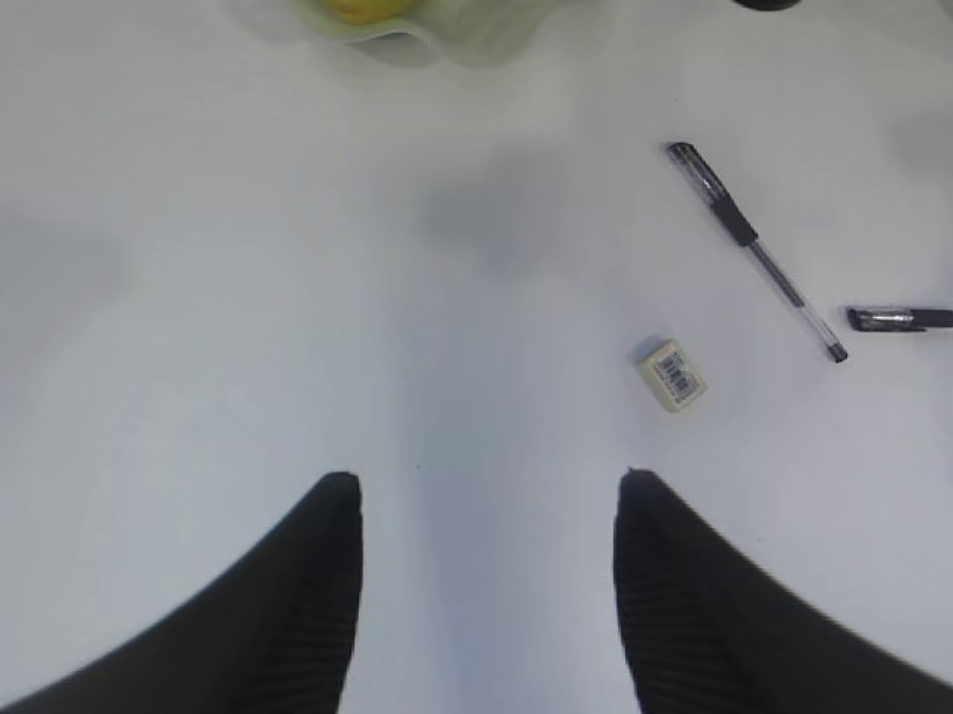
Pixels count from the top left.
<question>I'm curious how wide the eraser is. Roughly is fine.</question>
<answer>26 millimeters.</answer>
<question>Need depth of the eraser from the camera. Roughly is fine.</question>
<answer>371 millimeters.</answer>
